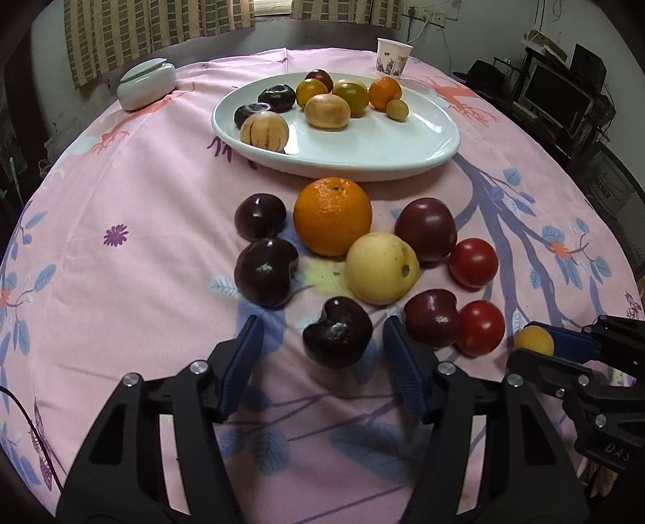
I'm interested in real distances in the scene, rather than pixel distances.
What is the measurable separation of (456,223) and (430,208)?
61mm

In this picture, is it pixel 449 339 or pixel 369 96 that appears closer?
pixel 449 339

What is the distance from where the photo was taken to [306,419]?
0.097m

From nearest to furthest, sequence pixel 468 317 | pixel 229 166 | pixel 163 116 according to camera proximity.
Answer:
pixel 468 317, pixel 229 166, pixel 163 116

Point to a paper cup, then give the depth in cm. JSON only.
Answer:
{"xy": [393, 56], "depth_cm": 34.9}

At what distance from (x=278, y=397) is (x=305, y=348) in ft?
0.092

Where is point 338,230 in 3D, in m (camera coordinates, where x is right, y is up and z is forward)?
(0.008, 0.013, 0.131)

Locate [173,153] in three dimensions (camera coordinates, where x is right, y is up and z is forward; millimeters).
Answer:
(-160, 110, 214)

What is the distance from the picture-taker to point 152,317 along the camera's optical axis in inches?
4.70

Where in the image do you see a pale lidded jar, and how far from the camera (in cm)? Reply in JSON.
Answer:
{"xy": [146, 82], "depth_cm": 29.7}

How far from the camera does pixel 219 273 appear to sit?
13.8 centimetres

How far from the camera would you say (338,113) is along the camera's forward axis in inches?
8.43

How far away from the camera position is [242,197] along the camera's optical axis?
177mm

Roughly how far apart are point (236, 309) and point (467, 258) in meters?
0.133

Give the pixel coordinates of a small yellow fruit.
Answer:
(533,341)

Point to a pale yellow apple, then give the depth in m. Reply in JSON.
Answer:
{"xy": [381, 267], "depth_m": 0.112}

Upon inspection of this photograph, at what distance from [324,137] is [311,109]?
1.27 inches

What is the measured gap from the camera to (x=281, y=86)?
0.246 metres

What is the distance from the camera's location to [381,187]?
7.49 inches

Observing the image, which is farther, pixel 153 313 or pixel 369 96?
pixel 369 96

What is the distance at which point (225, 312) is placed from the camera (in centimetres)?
12.5

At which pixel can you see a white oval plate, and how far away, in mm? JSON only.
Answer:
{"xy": [410, 137], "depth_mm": 236}

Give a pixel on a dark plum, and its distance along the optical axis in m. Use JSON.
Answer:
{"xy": [337, 332], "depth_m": 0.103}
